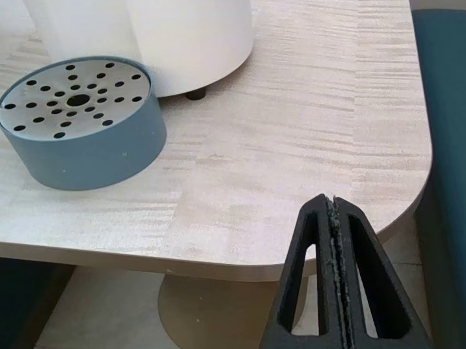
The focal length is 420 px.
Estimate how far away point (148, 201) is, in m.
0.33
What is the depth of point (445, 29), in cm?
114.6
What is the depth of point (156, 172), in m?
0.35
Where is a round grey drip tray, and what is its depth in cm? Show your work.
Location: (80, 122)
Edge pixels: (12, 144), (157, 102)
Size in the image = sqrt((157 - 12)**2 + (144 - 102)**2) = 151 px
Physical size ~ 11.1 cm
Depth = focal length * physical size / size in the image = 420 * 11.1 / 151 = 30.9 cm
